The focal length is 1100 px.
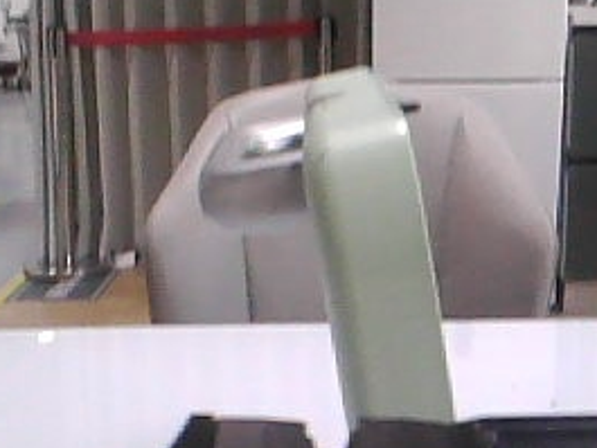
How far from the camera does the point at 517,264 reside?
4.233ft

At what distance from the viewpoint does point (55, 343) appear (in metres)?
0.915

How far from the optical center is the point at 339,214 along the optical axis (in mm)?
307

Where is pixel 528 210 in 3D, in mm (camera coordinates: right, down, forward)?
(270, -16, 1290)

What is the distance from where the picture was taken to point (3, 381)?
0.830 metres

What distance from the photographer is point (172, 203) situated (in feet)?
4.210

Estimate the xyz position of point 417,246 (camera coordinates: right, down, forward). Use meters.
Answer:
(0.033, 0.006, 0.305)

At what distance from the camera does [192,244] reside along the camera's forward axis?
4.250 ft

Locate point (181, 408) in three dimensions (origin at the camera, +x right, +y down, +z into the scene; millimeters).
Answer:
(-81, 128, 766)

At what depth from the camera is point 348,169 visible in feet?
1.017

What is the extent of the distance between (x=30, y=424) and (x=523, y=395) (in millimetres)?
342

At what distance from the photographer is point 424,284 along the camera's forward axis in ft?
1.004

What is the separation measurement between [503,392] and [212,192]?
46.3cm

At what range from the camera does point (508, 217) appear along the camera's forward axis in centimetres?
130.0
